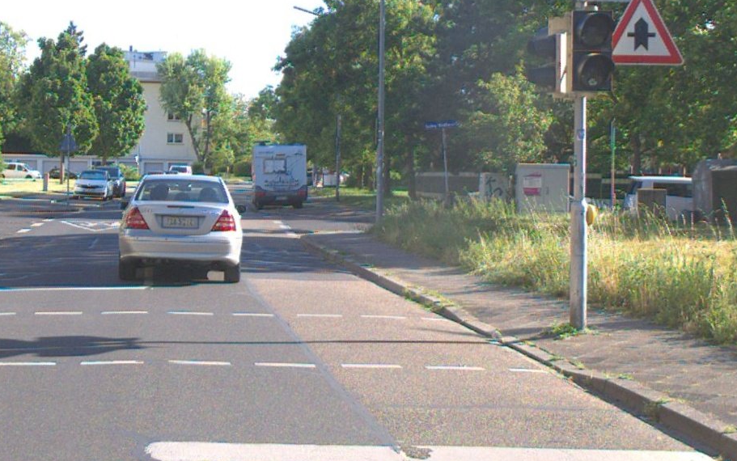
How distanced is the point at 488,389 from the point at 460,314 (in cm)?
524

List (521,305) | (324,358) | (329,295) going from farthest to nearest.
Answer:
(329,295) → (521,305) → (324,358)

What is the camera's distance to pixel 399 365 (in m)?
10.8

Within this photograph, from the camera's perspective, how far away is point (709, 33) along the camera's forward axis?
30467 millimetres

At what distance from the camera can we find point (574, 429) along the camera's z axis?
837 centimetres

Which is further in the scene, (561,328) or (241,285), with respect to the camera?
(241,285)

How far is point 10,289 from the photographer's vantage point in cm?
1684

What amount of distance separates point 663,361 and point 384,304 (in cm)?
535

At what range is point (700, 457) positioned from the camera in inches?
302

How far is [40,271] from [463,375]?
35.8 feet

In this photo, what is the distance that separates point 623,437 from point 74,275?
1225 centimetres

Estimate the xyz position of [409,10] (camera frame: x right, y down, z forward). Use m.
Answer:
(1.66, -8.49, 52.74)

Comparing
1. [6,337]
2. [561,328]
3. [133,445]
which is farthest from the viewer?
[561,328]

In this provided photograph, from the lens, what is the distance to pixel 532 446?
25.6 feet

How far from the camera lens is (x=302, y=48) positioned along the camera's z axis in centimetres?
5662

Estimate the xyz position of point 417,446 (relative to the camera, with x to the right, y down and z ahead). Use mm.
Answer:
(281, 1190, 7656)

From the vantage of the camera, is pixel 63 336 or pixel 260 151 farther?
pixel 260 151

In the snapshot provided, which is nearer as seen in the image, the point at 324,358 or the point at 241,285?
the point at 324,358

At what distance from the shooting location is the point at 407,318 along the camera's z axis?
47.6 ft

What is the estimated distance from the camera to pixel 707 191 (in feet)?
119

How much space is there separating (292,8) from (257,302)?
47.9 meters

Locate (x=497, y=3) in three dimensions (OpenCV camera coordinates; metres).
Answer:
(4.60, -7.71, 46.66)

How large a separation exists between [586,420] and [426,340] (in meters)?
3.89
